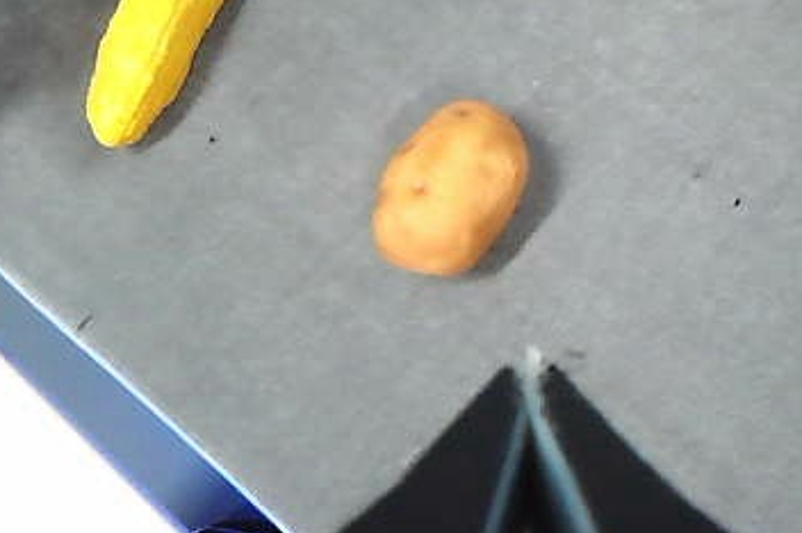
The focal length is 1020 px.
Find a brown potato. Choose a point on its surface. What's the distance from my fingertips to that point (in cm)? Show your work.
Where the fingertips would meet: pixel (532, 391), depth ≈ 13.4 cm
Brown potato: pixel (452, 185), depth ≈ 46.4 cm
Forward = object depth - fingertip depth = 46.4 - 13.4 = 33.0 cm
Right of the fingertips ≈ -3.6 cm
Down from the fingertips ≈ -2.9 cm
Total distance = √(forward² + right² + down²) = √(33.0² + (-3.6)² + (-2.9)²) = 33.3 cm
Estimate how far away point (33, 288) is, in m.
0.513
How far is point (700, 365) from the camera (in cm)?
47.4
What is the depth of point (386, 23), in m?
0.564
